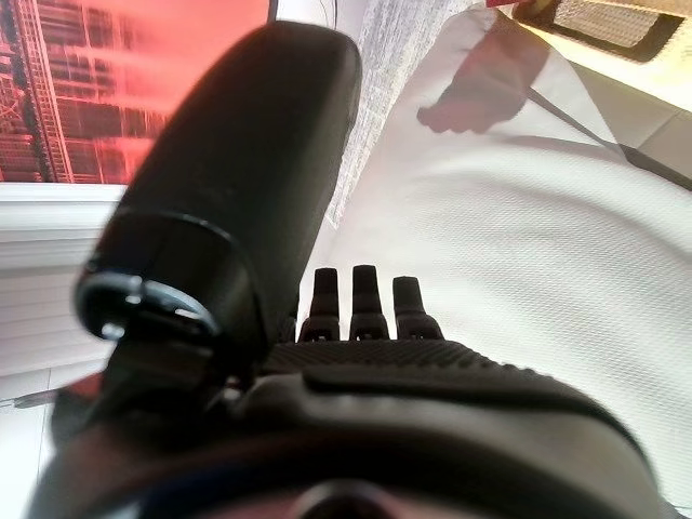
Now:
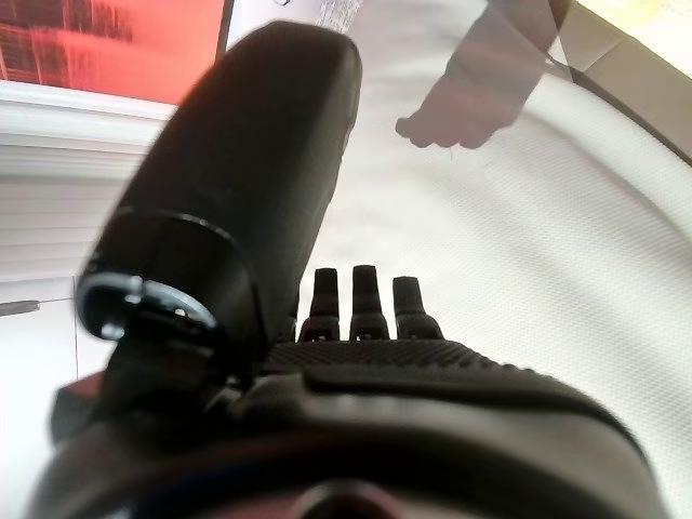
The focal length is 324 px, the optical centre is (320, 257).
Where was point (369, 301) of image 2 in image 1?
on the gripper
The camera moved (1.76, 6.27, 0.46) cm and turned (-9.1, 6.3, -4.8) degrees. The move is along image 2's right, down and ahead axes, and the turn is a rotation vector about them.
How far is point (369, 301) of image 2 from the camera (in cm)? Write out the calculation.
Match in image 1: it moves with the camera, so can't triangulate
Depth by eye ≈ 13.0 cm
